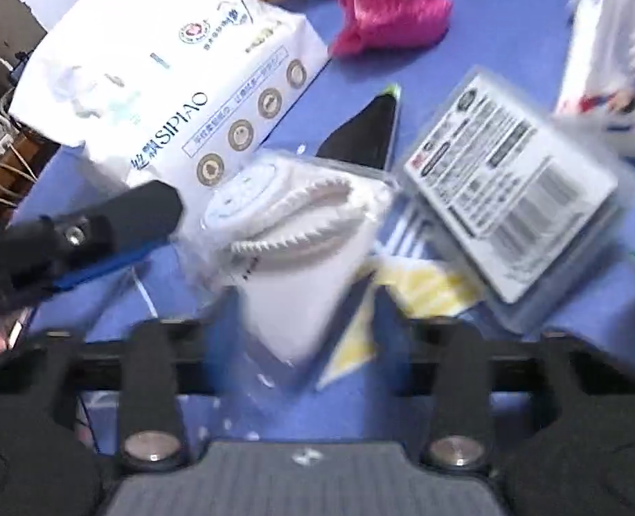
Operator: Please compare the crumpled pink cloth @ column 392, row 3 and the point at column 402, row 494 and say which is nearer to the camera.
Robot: That's the point at column 402, row 494.
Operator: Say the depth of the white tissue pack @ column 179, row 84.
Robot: That's 27.0 cm.
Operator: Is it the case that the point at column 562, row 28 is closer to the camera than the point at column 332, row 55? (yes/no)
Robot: yes
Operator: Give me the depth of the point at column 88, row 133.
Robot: The depth is 26.7 cm.
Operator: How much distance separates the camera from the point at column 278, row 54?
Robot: 28.5 cm or so.
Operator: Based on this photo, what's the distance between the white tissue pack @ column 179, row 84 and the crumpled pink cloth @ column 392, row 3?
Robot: It comes to 12.9 cm.
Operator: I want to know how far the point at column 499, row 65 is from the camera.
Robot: 21.8 cm from the camera.
